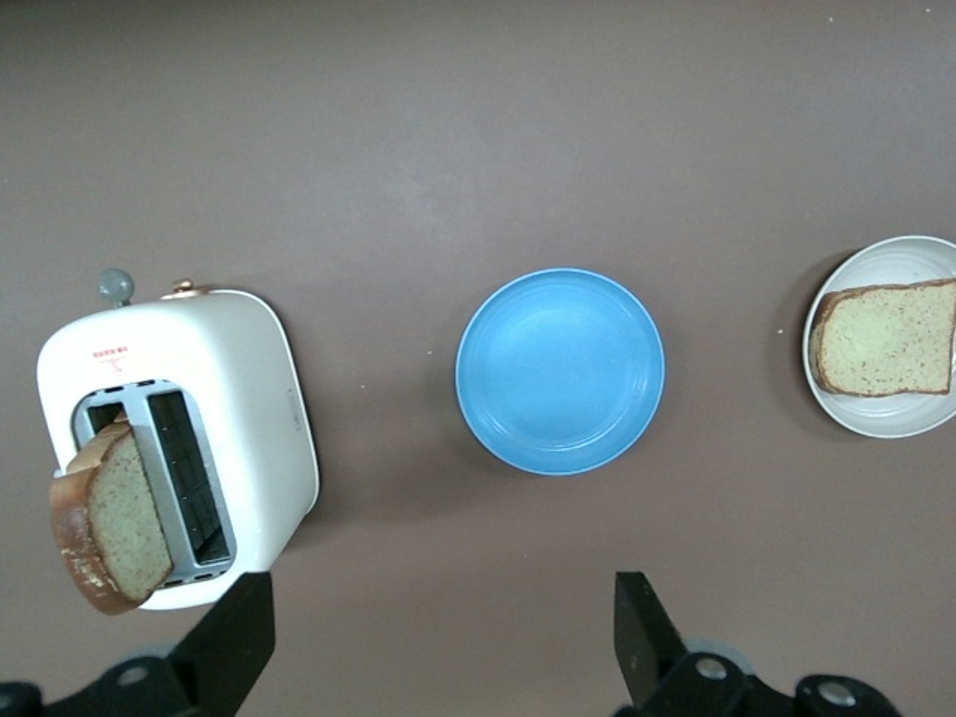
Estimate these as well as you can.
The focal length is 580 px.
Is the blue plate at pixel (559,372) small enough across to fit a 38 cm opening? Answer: yes
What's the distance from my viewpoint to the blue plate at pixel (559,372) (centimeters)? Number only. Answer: 56.3
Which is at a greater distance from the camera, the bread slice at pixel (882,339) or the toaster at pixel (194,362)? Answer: bread slice
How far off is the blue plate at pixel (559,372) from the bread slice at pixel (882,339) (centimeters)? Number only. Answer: 32.2
